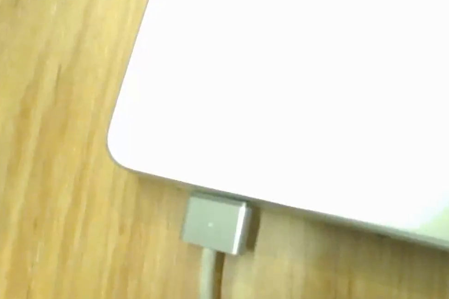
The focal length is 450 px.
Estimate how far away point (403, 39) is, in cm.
10.5
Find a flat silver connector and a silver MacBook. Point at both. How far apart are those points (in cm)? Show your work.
Flat silver connector: at (216, 225), depth ≈ 11.3 cm
Silver MacBook: at (422, 45), depth ≈ 10.4 cm
Gap in the image plane ≈ 6.6 cm
Depth gap = 11.3 − 10.4 = 0.9 cm
Straight-line distance = √(gap in the image plane² + depth gap²) = √(6.6² + 0.9²) = 6.7 cm
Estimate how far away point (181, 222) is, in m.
0.127
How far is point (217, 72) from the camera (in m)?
0.113
